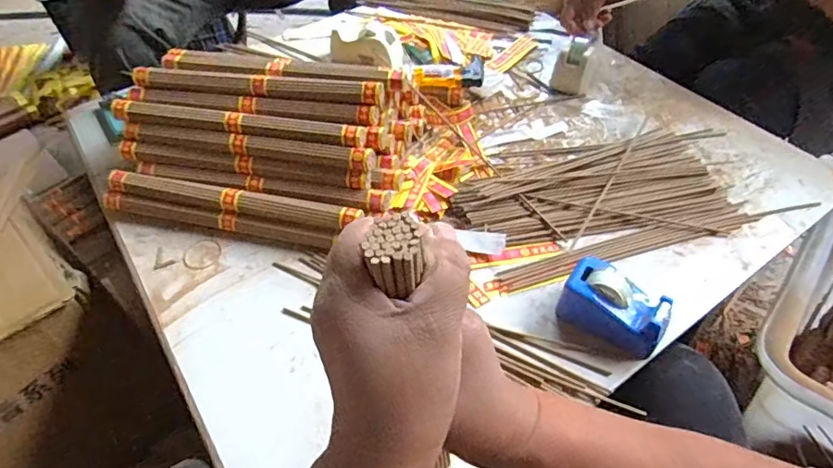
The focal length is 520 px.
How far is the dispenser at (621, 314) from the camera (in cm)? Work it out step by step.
Edge pixels: (565, 280), (663, 335)
Real size ≈ 11.0 cm
Apparent size = √((663 − 565)² + (335 − 280)²) = 112 px
Distance = focal length × real size ÷ apparent size = 520 × 11.0 ÷ 112 = 51.1 cm
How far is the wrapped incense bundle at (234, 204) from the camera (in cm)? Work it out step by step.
Edge pixels: (106, 191), (341, 230)
Real size ≈ 28.3 cm
Apparent size = √((341 − 106)² + (230 − 191)²) = 238 px
Distance = focal length × real size ÷ apparent size = 520 × 28.3 ÷ 238 = 61.8 cm
